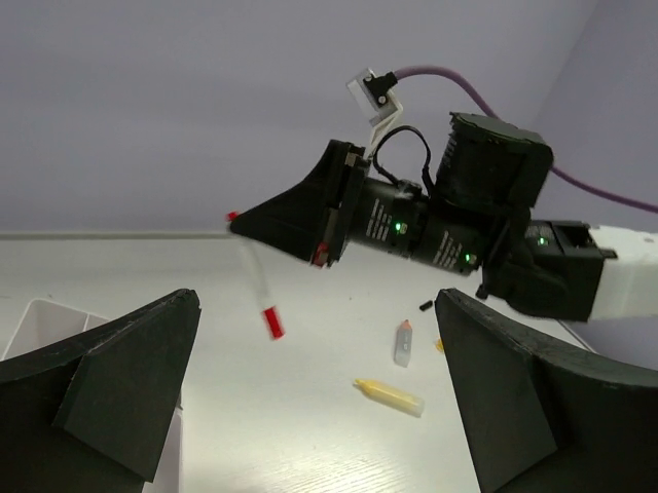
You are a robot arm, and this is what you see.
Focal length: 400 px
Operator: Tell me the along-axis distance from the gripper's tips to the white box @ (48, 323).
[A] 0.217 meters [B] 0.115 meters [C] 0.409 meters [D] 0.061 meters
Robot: B
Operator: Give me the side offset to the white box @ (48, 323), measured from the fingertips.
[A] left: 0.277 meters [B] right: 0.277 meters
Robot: A
